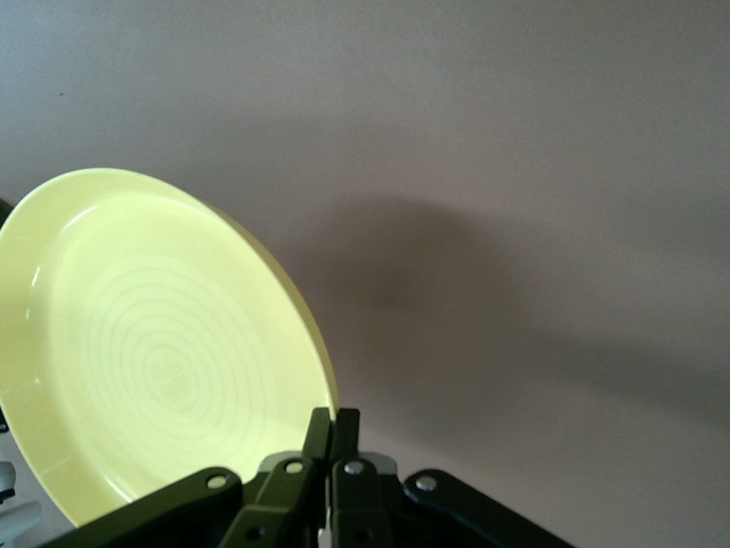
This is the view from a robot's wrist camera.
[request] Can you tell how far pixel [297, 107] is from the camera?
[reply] approx. 0.302 m
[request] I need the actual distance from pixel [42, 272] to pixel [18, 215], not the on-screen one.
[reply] approx. 0.038 m
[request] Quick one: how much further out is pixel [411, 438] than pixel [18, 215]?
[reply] approx. 0.173 m
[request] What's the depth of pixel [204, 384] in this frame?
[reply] approx. 0.197 m
